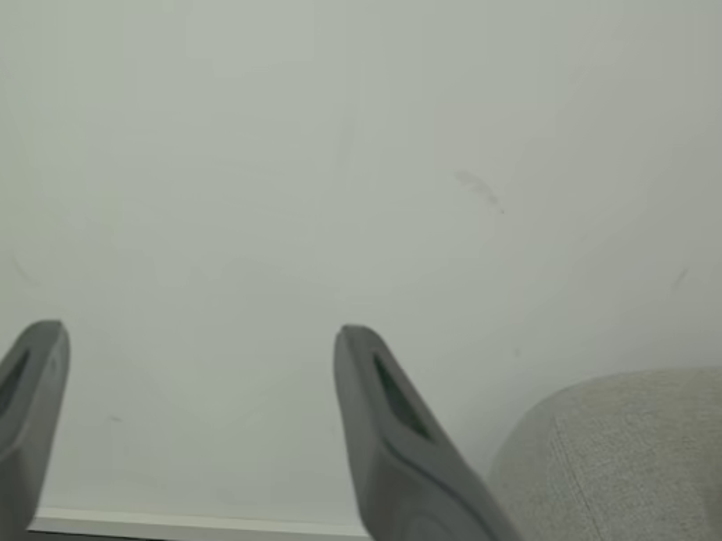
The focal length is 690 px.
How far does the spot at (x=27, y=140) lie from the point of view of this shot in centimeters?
56.5 cm
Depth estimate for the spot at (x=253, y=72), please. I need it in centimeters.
54.9 cm
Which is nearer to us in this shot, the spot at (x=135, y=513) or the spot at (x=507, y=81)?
the spot at (x=507, y=81)
